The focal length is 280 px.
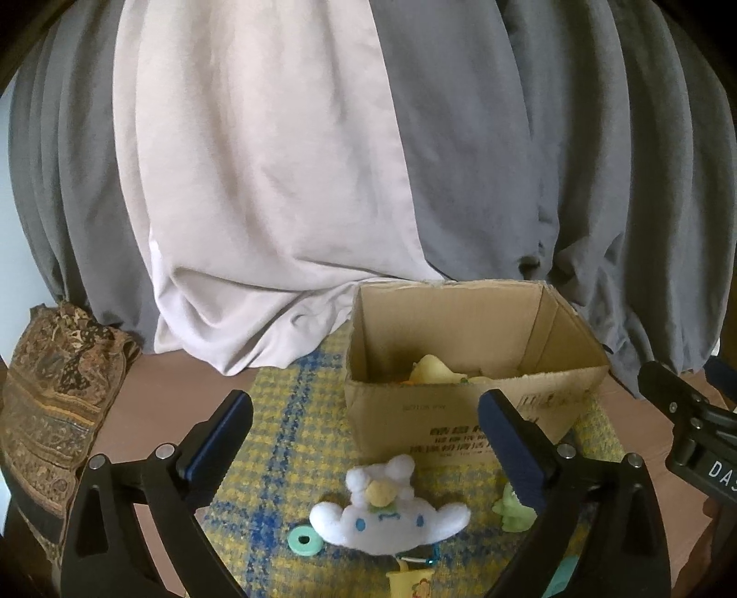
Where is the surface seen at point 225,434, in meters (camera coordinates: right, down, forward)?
(-0.047, 0.041, 0.081)

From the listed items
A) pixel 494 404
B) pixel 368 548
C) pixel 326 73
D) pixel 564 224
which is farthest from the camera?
pixel 564 224

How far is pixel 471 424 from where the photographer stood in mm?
214

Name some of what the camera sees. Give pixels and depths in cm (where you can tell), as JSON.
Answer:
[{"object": "pale curtain", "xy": [258, 184], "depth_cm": 34.3}, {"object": "yellow-and-blue checked mat", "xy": [286, 442], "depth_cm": 31.6}, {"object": "little yellow cup", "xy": [408, 581]}, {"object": "patterned brown cloth", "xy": [55, 391]}, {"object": "white plush dog", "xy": [387, 511], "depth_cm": 19.5}, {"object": "cardboard box", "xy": [470, 414], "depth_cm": 20.5}]

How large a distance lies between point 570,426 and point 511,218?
0.886 feet

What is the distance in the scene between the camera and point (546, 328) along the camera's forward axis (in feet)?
0.98

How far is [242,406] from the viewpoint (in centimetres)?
9.5

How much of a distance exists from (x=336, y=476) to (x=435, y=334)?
0.21 m

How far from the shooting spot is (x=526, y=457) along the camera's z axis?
0.218 feet

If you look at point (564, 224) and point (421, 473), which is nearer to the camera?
point (421, 473)

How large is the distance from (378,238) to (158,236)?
30.1cm

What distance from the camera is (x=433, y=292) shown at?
0.31m

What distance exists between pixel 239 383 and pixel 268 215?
0.26m

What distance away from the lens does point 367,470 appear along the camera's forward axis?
0.23m

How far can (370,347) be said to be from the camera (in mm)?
360

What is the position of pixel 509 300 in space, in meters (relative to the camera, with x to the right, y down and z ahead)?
(0.170, -0.015, 0.309)

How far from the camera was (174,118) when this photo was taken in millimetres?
211

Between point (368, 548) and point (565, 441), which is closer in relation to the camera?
point (368, 548)
